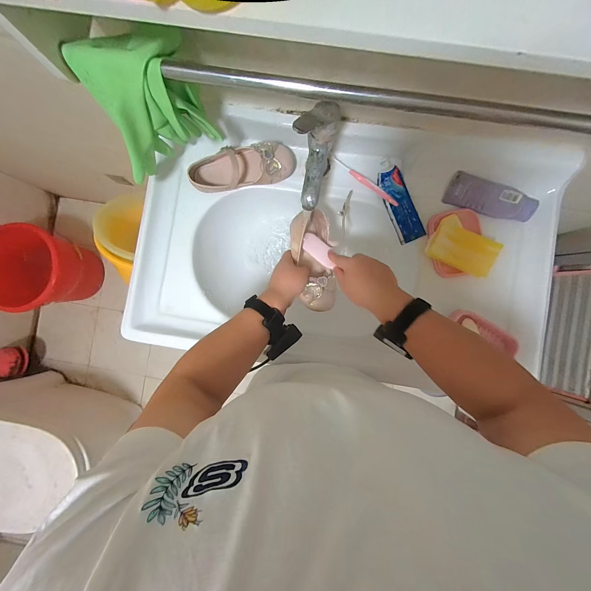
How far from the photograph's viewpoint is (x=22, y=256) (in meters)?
0.977

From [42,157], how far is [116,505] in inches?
63.60

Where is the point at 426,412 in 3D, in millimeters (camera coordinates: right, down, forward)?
(126, 112, 249)

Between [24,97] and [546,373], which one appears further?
[24,97]

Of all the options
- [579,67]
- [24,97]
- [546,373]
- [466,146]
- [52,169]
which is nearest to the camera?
[579,67]

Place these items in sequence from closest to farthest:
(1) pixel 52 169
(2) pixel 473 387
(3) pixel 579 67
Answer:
1. (3) pixel 579 67
2. (2) pixel 473 387
3. (1) pixel 52 169

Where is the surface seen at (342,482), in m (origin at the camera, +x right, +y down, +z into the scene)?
(0.034, 0.135, 0.187)

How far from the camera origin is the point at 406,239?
0.535m

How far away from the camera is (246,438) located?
208 mm

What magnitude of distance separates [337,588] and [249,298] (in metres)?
0.326

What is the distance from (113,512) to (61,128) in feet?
5.395

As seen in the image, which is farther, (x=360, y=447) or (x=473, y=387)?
(x=473, y=387)

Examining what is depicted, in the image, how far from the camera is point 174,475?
0.601ft

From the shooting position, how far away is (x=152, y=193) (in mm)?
514

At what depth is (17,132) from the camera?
1068 mm

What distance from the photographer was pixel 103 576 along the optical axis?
0.131 meters

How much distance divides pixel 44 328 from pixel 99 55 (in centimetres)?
146.3

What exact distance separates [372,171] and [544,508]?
53.8 cm

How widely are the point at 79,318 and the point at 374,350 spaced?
1.463 m

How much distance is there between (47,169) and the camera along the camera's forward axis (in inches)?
46.87

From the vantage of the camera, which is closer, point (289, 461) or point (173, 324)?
point (289, 461)

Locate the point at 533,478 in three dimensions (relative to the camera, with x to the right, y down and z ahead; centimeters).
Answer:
(17.0, 13.1, 18.5)

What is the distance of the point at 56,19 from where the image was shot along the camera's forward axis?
287mm
